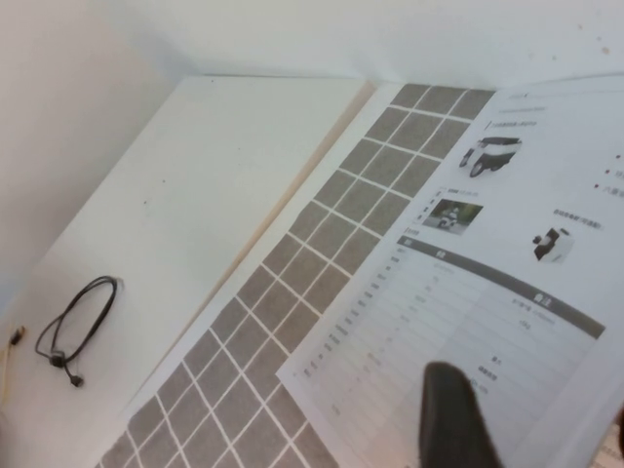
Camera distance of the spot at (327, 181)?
The camera is 55.7 centimetres from the spot at (327, 181).

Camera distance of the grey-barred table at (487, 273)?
The camera is 34.8 centimetres from the grey-barred table at (487, 273).

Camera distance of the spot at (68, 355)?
The camera is 72.2 centimetres from the spot at (68, 355).

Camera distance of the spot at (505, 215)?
The camera is 36.4 centimetres from the spot at (505, 215).

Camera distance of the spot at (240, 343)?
The camera is 50.2 centimetres from the spot at (240, 343).

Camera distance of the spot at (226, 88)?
The camera is 89.1 centimetres from the spot at (226, 88).

